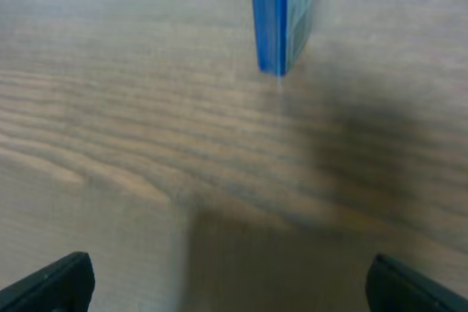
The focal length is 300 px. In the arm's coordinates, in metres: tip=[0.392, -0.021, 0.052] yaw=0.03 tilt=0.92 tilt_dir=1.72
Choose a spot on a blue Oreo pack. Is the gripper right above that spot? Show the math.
Blue Oreo pack: at (281, 15)
Spot straight below the gripper: (242, 284)
Gap right in the picture ≈ 0.027 m
Gap up in the picture ≈ 0.127 m
Picture right, in the arm's axes = (cos(yaw), sin(yaw)) = (cos(0.03), sin(0.03)) = (1.000, 0.030)
Picture up, in the arm's axes = (-sin(yaw), cos(yaw)) = (-0.030, 1.000)
Move = gap right · picture right + gap up · picture up = 0.027 · (1.000, 0.030) + 0.127 · (-0.030, 1.000) = (0.023, 0.128) m
New position = tip + move = (0.392, -0.021) + (0.023, 0.128) = (0.415, 0.107) m
Distance to move = √(0.023² + 0.128²) = 0.130 m
Lined up (within 0.02 m)? 0.130 ≥ 0.02, so no
